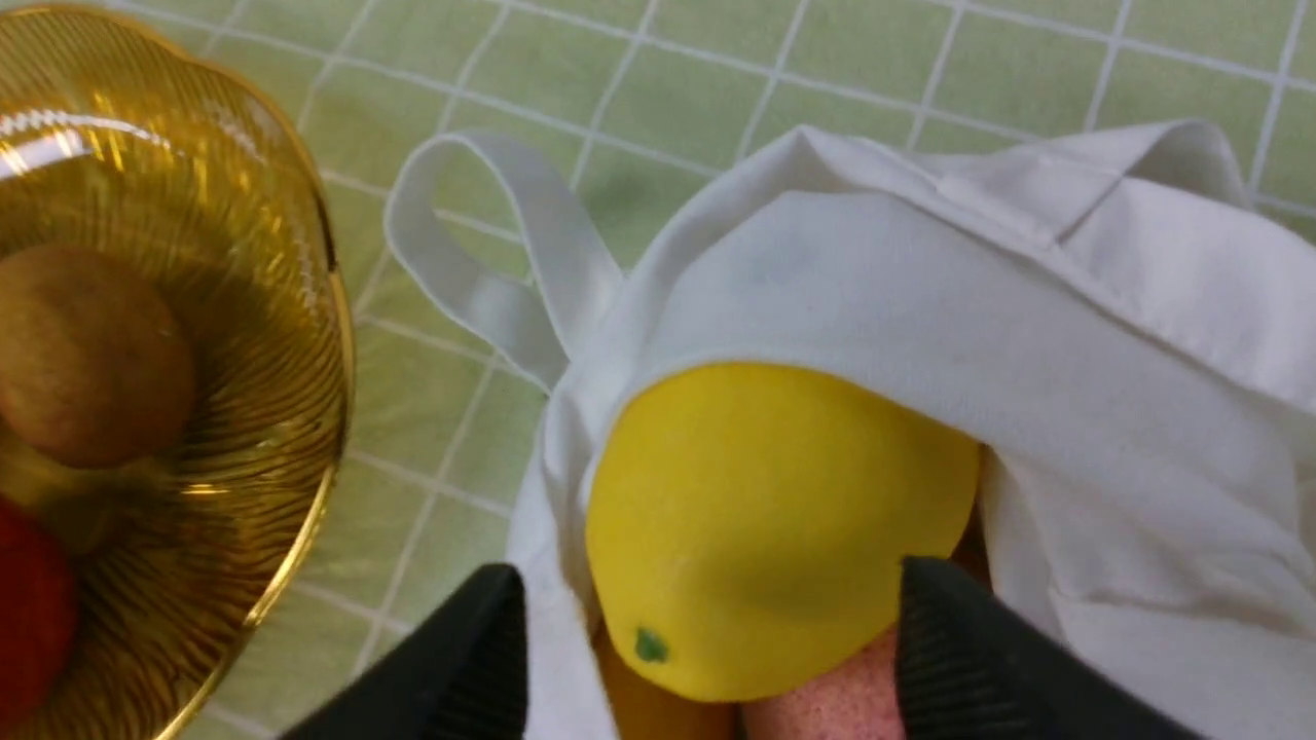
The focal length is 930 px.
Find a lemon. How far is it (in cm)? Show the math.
Location: (771, 514)
Opposite edges: (692, 699), (835, 376)
Span in the image = √((835 − 692)² + (699 − 376)²) = 353 px
True span ≈ 6.3 cm
Distance from the camera = focal length × true span / span in the image = 930 × 6.3 / 353 = 16.6 cm
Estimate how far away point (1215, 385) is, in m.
0.18
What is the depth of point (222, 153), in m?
0.28
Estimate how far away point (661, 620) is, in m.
0.16
